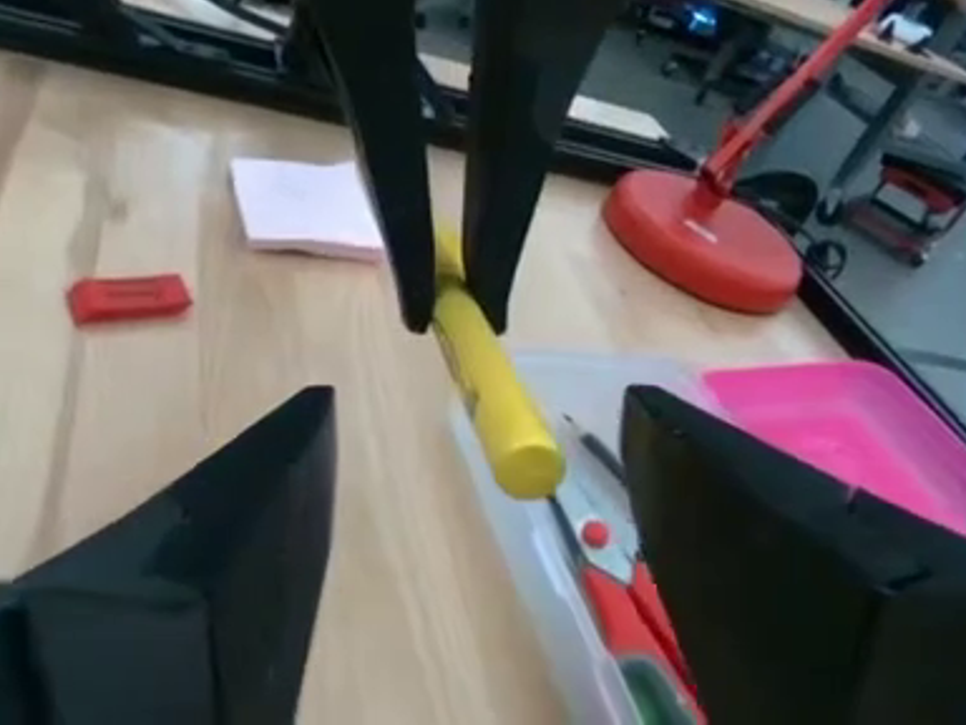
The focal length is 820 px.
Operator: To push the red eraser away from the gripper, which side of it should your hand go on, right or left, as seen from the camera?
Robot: Right.
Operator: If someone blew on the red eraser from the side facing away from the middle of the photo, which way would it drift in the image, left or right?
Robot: Right.
